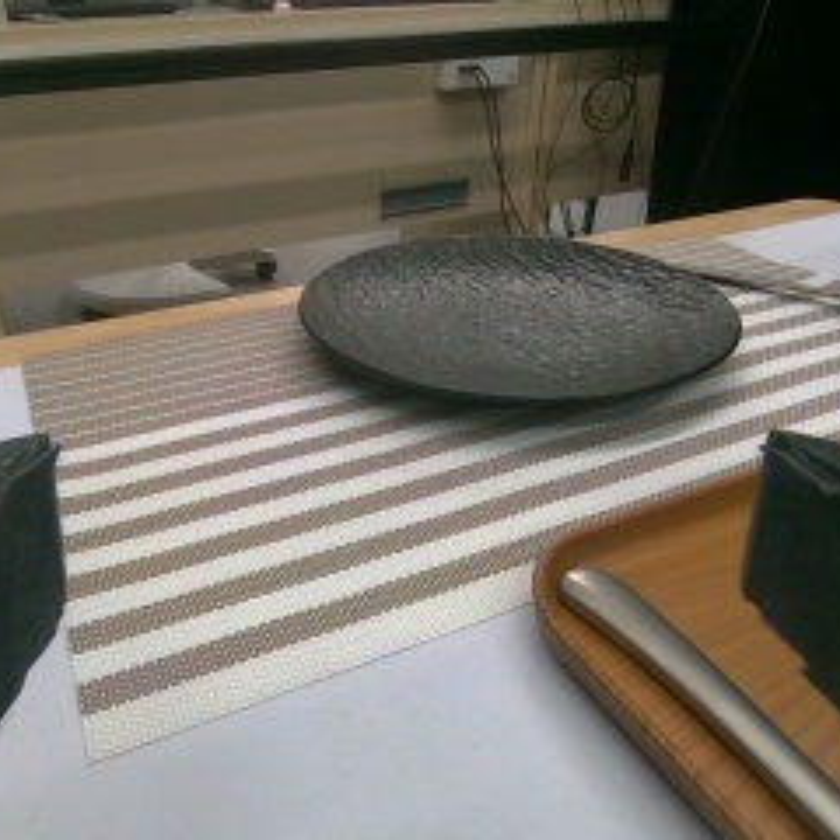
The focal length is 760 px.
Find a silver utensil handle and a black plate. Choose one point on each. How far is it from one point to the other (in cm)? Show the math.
Silver utensil handle: pixel (603, 603), depth ≈ 20.9 cm
Black plate: pixel (512, 320), depth ≈ 38.6 cm
Gap across the image ≈ 10.3 cm
Depth gap = 38.6 − 20.9 = 17.7 cm
Straight-line distance = √(gap across the image² + depth gap²) = √(10.3² + 17.7²) = 20.5 cm
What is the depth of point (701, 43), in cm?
132.7
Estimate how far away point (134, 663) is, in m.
0.206
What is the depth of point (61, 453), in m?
0.304
